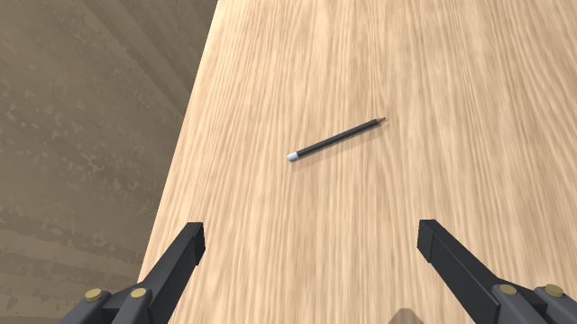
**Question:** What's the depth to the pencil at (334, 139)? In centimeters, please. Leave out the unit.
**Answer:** 34.8

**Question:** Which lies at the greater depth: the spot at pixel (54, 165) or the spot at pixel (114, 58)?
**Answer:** spot at pixel (114, 58)

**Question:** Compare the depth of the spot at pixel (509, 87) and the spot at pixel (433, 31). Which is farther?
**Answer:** spot at pixel (433, 31)

